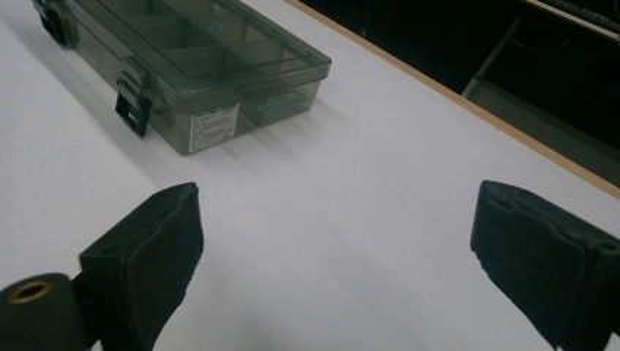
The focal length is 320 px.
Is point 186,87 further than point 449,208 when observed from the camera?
No

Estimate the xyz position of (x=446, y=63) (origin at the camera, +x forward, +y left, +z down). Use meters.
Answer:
(1.698, -0.736, -0.600)

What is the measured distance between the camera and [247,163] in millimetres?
209

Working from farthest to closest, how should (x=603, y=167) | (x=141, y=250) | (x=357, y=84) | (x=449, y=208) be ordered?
(x=603, y=167), (x=357, y=84), (x=449, y=208), (x=141, y=250)

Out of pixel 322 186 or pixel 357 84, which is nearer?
pixel 322 186

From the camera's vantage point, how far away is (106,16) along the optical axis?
0.648 ft

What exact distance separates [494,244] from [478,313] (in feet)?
0.39

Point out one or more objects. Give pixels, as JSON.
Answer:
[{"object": "box", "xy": [182, 66]}]

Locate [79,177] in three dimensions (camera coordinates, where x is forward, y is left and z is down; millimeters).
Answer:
(163, 119, 1)

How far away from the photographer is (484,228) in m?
0.09

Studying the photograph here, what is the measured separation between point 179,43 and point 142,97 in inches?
3.69

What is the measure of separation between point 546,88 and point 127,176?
1829 millimetres

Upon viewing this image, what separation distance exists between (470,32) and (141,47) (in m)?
1.76

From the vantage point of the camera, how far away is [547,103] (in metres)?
1.50

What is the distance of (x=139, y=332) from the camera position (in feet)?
0.20

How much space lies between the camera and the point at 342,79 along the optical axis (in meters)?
0.35

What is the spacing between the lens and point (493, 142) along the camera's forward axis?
1.130 ft

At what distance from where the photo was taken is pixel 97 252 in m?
0.06
